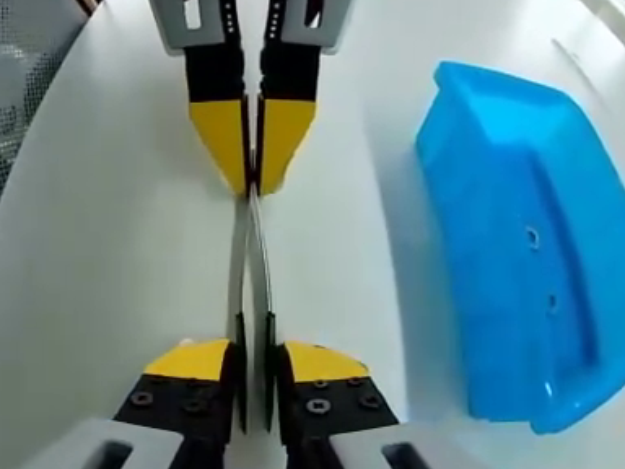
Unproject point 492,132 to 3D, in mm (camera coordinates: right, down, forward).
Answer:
(115, -59, 189)

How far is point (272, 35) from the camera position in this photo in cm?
11.1

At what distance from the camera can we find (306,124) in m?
0.131

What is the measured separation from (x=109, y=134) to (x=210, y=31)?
0.097 meters

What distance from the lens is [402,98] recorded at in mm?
210

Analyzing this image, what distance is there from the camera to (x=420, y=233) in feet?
0.544

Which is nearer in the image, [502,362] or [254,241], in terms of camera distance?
[502,362]

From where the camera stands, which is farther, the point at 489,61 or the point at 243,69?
the point at 489,61

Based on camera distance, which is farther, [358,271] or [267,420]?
[358,271]

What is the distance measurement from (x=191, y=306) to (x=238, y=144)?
69mm

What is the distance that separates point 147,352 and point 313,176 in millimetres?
112

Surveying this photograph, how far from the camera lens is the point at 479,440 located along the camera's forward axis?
0.407 ft

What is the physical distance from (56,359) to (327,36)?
0.557 ft

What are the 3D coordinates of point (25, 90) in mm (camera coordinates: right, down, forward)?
(-205, -99, 168)

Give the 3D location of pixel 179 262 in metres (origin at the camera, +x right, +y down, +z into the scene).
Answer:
(-0.056, 0.013, 0.138)

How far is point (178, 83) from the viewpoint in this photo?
0.184 metres

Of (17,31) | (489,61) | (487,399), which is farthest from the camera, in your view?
(489,61)

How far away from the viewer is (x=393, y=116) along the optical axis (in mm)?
200

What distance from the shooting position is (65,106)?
0.536 ft

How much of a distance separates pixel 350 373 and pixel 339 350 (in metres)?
0.045

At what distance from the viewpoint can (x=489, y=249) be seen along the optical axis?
0.431 ft

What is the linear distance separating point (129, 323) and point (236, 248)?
0.056m

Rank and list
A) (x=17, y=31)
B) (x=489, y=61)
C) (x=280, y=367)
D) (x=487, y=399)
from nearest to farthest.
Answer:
(x=280, y=367)
(x=487, y=399)
(x=17, y=31)
(x=489, y=61)
